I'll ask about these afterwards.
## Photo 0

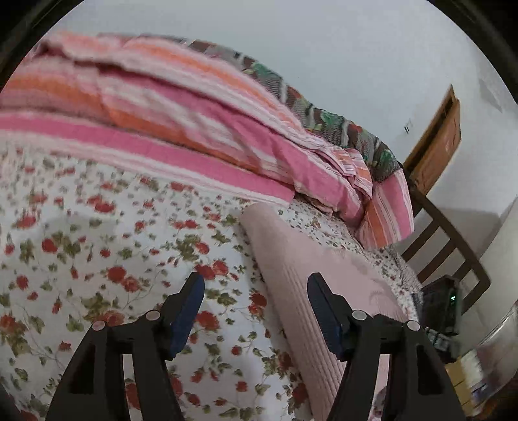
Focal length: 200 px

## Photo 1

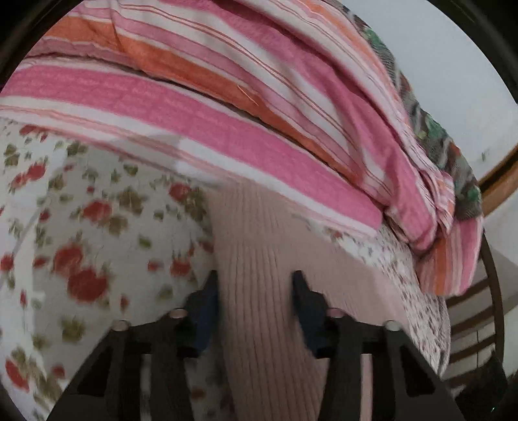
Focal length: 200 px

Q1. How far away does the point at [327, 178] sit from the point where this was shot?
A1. 25.1 cm

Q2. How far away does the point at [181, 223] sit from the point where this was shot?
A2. 13.3 cm

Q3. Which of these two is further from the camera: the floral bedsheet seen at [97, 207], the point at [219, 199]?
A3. the point at [219, 199]

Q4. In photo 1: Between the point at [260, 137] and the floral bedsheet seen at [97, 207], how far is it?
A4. 17.3 cm

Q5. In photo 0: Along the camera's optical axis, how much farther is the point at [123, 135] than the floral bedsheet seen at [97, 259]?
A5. 14.4 cm

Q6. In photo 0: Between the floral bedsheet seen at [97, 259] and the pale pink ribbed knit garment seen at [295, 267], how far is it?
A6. 20.4 cm

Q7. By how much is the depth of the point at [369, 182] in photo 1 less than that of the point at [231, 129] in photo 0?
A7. 9.2 cm

